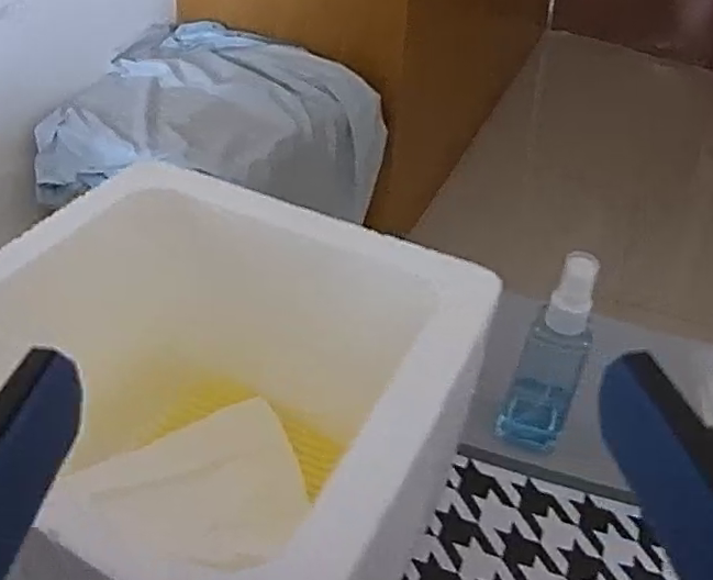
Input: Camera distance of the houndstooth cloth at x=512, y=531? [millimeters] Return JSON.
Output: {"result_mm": 340}
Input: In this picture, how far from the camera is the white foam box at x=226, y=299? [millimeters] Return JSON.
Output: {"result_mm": 301}
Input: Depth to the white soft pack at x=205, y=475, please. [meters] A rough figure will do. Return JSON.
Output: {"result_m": 0.29}
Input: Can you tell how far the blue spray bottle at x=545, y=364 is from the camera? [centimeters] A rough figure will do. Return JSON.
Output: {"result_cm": 35}
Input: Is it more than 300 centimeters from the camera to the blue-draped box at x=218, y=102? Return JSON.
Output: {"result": false}
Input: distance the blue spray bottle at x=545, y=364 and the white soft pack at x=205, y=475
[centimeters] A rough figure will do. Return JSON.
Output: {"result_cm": 18}
